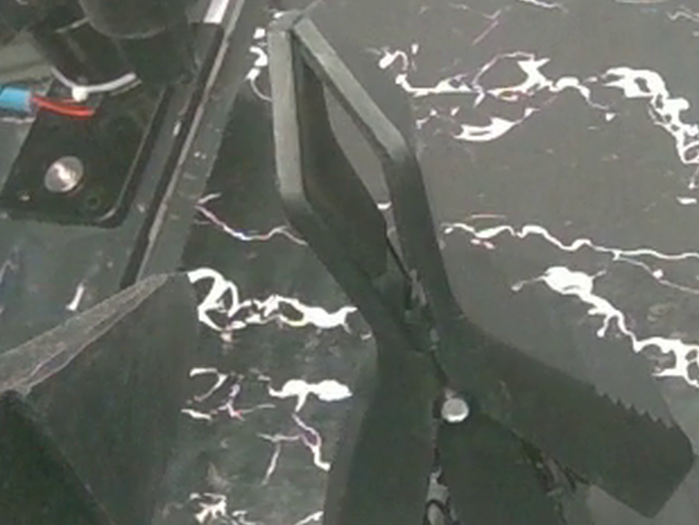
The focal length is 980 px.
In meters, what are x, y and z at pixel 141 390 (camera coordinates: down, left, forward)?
(0.016, 0.026, 0.132)

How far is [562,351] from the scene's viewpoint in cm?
12.4

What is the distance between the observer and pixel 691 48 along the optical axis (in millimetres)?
446

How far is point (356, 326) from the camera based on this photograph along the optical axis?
1.437 feet

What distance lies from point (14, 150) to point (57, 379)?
462 millimetres

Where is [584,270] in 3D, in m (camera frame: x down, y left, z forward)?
(0.003, -0.102, 0.416)

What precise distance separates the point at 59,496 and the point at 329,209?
1.61 inches

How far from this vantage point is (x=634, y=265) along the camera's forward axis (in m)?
0.411

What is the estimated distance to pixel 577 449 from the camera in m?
0.125

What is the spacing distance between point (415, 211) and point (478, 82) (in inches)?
14.83

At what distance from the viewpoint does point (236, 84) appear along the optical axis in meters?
0.519

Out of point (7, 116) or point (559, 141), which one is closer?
point (559, 141)

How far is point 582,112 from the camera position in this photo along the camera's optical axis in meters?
0.450

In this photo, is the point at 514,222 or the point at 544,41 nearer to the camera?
the point at 514,222

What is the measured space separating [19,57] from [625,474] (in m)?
0.512

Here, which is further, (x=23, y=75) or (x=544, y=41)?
(x=23, y=75)

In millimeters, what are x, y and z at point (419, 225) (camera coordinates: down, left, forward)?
(-4, -8, 113)

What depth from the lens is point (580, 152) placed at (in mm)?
441

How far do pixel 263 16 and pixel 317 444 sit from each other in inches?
9.47

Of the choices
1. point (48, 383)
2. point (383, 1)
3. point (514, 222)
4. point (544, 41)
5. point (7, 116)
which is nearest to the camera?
point (48, 383)

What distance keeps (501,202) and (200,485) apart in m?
0.176

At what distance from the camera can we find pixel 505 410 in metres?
0.122

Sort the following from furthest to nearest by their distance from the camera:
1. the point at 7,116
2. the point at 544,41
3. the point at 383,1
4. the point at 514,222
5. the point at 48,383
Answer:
the point at 7,116 → the point at 383,1 → the point at 544,41 → the point at 514,222 → the point at 48,383
